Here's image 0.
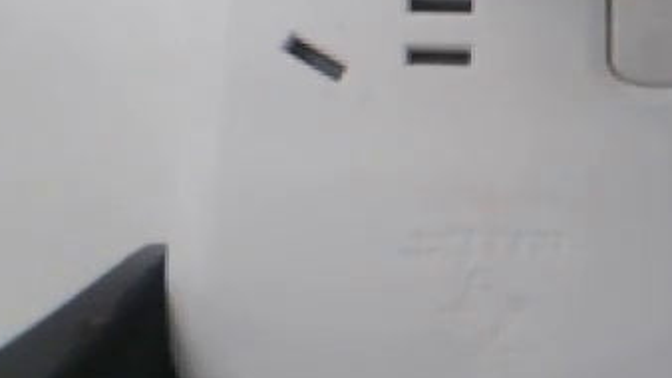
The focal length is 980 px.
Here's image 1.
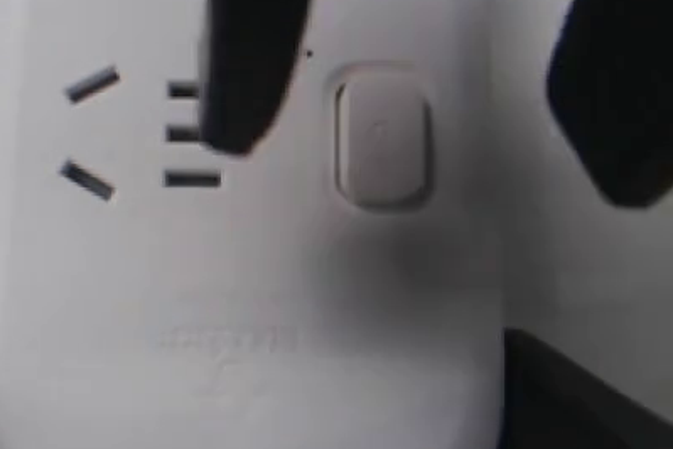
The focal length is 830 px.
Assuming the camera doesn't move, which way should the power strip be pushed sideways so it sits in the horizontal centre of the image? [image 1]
right
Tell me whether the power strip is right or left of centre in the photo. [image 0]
right
